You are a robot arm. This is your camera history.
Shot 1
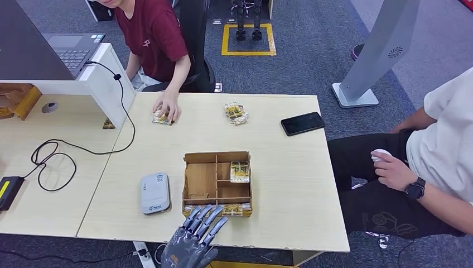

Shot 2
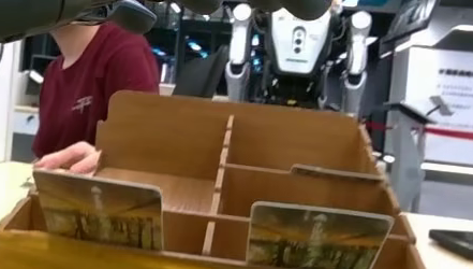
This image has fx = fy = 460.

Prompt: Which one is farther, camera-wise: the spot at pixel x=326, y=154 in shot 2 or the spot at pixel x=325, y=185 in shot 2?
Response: the spot at pixel x=326, y=154 in shot 2

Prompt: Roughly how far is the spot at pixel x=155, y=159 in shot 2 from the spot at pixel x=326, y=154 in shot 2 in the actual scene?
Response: ~13 cm

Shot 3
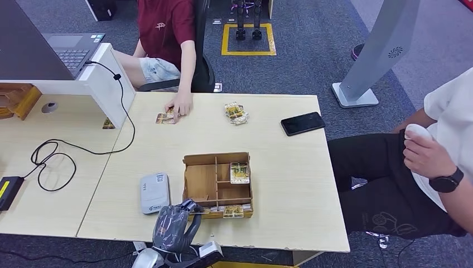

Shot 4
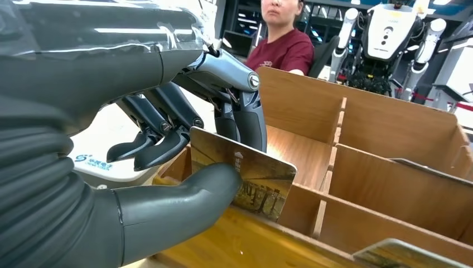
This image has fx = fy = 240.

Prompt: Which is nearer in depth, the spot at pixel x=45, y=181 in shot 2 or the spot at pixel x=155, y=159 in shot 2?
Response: the spot at pixel x=45, y=181 in shot 2

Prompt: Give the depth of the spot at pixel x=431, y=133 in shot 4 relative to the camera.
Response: ~22 cm

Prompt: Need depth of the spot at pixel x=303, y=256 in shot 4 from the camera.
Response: ~12 cm

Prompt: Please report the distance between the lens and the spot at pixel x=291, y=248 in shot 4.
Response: ~12 cm

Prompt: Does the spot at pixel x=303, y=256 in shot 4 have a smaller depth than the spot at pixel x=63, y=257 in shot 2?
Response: yes

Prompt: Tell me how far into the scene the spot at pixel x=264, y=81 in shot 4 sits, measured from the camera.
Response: ~26 cm

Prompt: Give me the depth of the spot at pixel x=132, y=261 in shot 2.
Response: ~20 cm

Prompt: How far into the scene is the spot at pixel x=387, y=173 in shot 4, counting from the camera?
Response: ~17 cm

